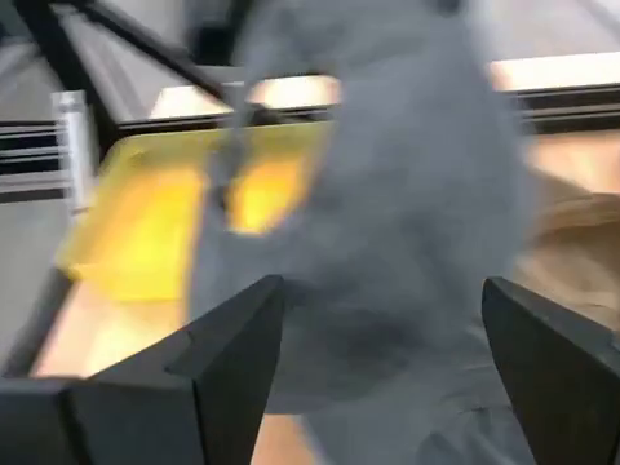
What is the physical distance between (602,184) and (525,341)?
1.523ft

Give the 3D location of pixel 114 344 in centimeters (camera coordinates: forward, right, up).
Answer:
(39.5, -17.7, -10.2)

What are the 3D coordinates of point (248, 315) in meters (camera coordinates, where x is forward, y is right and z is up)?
(0.081, -0.011, -0.016)

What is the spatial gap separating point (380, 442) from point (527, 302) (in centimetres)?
25.7

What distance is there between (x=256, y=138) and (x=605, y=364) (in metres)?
0.460

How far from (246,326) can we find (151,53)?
44.0 cm

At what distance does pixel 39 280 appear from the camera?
0.451 meters

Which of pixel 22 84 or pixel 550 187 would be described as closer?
pixel 550 187

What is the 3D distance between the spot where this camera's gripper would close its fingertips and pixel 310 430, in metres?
0.233

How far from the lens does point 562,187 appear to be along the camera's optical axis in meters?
0.361

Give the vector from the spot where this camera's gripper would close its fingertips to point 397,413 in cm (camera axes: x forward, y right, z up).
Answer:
(20.1, 4.6, -11.8)

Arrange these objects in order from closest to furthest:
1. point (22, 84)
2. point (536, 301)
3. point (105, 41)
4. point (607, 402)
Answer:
1. point (607, 402)
2. point (536, 301)
3. point (105, 41)
4. point (22, 84)

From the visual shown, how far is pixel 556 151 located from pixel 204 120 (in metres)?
0.439

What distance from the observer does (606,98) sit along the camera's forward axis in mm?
507

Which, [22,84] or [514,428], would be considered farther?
[22,84]

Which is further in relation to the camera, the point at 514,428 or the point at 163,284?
the point at 163,284

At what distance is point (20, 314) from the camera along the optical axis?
1.398ft

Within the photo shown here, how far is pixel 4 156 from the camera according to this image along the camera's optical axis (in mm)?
585

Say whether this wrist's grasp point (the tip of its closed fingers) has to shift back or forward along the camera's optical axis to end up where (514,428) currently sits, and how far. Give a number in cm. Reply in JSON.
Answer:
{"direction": "forward", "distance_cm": 17.5}

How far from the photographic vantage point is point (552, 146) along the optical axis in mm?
491

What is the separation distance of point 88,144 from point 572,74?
0.635 m

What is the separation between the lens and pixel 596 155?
18.52 inches

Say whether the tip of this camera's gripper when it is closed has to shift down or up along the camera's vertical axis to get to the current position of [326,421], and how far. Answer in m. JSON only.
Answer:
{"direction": "down", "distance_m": 0.119}

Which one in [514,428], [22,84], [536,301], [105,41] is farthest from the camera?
[22,84]

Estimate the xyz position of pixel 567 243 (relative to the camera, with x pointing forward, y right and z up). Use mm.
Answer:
(372, 242, -10)

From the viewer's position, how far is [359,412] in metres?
0.310

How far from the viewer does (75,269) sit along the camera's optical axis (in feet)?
1.252
